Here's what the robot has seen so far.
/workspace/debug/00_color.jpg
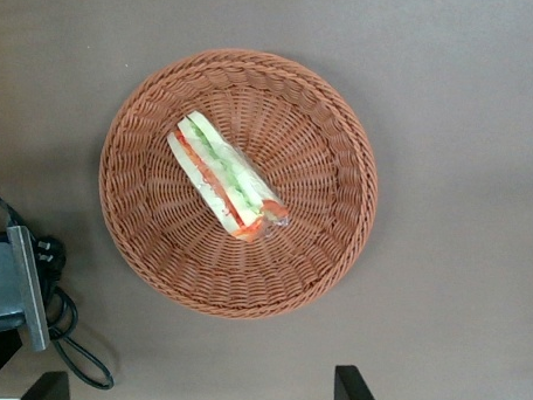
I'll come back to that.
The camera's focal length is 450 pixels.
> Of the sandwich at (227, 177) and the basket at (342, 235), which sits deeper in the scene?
My answer is the basket.
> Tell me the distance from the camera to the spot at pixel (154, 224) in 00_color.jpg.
I'd say 21.1 inches.
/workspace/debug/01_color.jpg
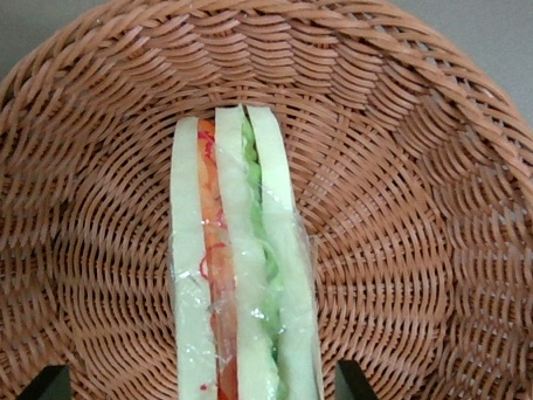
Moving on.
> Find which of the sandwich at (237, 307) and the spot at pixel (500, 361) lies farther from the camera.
The spot at pixel (500, 361) is deeper.
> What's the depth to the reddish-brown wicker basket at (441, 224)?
That's 9.1 inches.
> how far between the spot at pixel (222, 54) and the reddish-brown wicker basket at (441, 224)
Somewhere around 5.4 inches.
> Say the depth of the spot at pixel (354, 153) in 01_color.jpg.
It's 9.0 inches away.
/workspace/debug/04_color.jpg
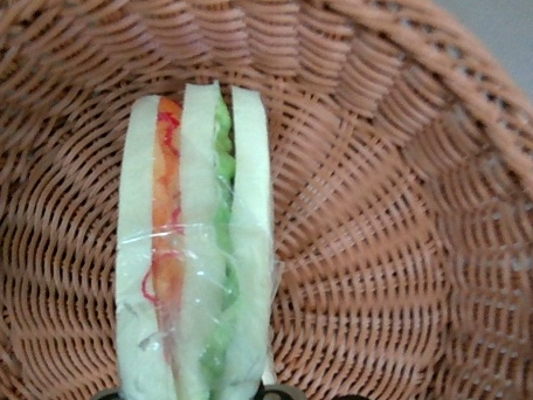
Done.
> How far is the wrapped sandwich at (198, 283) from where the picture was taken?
5.0 inches, roughly.
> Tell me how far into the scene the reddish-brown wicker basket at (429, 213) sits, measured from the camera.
Its depth is about 7.9 inches.
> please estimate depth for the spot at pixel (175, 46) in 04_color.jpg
Estimated at 7.3 inches.
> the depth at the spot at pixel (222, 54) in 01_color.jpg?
That's 8.3 inches.
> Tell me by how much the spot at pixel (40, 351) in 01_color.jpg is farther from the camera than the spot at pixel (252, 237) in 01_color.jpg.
Depth difference is 3.2 inches.
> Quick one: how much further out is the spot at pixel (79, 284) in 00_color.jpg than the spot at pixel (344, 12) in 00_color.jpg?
The spot at pixel (79, 284) in 00_color.jpg is 4.2 inches farther back.
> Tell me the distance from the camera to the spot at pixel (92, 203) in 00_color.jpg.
Looks like 21.5 inches.
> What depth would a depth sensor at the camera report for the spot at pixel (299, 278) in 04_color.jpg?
Roughly 8.1 inches.
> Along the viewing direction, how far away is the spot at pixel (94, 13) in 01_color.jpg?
I'd say 7.4 inches.
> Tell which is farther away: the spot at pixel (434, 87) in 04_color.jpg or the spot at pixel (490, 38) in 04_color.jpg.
The more distant is the spot at pixel (490, 38) in 04_color.jpg.
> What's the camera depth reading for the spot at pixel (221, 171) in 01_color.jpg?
About 7.3 inches from the camera.
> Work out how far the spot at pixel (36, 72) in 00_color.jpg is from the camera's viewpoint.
19.8 inches.
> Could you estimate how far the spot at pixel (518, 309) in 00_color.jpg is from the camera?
It's roughly 22.1 inches from the lens.
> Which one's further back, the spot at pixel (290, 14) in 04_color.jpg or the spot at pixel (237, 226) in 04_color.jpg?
Farther: the spot at pixel (290, 14) in 04_color.jpg
